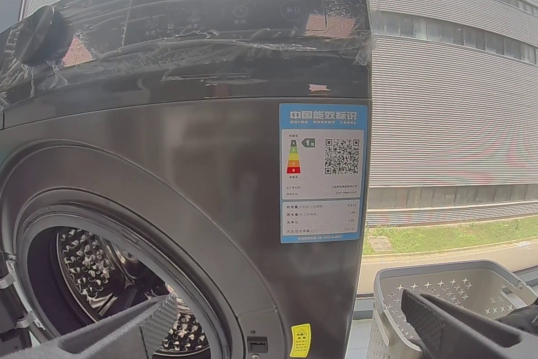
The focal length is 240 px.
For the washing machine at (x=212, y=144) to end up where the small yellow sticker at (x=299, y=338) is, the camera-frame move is 0.07 m right, 0.19 m down and 0.04 m forward.
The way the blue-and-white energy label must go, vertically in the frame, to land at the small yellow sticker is down.
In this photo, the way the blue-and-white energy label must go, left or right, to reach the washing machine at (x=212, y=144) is left.
